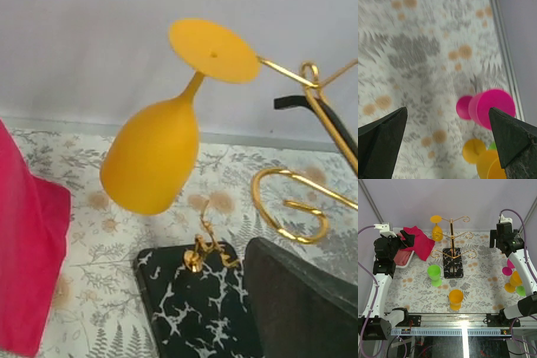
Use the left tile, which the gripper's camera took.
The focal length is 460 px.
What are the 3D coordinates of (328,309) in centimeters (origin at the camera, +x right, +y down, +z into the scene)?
(3.0, 2.6, 9.6)

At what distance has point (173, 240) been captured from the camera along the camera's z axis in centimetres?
60.1

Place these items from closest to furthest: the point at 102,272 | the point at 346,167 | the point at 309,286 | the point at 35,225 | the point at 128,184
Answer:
the point at 309,286, the point at 128,184, the point at 35,225, the point at 102,272, the point at 346,167

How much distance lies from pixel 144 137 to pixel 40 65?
0.247m

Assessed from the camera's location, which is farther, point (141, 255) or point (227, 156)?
point (227, 156)

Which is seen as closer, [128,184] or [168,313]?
[128,184]

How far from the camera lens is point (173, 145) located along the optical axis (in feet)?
1.306

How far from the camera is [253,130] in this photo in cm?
80.9

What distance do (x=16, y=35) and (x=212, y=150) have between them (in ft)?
1.150

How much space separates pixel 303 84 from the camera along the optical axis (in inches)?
15.86

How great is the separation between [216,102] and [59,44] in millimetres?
271

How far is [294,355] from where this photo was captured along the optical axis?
0.113 m

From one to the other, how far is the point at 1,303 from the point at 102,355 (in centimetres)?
12.8

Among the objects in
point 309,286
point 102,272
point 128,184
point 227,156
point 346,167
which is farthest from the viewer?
point 346,167

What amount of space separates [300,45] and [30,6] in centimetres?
37.7

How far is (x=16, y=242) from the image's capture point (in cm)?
44.0

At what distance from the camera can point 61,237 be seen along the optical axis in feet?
1.715

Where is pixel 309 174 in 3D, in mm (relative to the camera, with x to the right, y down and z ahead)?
(214, -7, 805)

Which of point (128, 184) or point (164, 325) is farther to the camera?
point (164, 325)

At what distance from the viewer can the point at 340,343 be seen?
3.60 inches

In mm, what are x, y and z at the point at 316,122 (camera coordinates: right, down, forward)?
(235, -98, 842)

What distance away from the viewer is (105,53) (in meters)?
0.582

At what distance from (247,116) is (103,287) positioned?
0.394 meters
